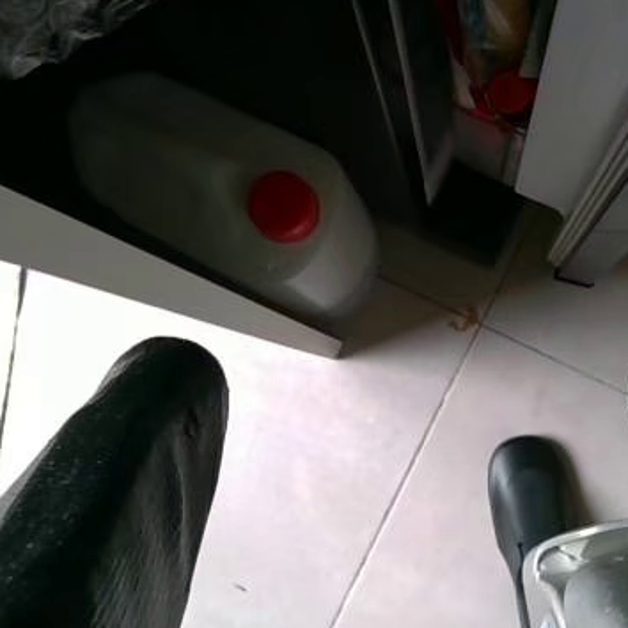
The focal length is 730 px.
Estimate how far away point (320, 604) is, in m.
0.67
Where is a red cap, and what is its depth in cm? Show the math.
Position in the image: (281, 199)
Opposite edges: (282, 171), (282, 242)
Span in the image = 242 - 171 = 71 px
Physical span ~ 4.2 cm
Distance = focal length * physical span / span in the image = 730 * 4.2 / 71 = 43.2 cm
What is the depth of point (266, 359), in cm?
67.9
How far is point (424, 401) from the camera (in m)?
0.66
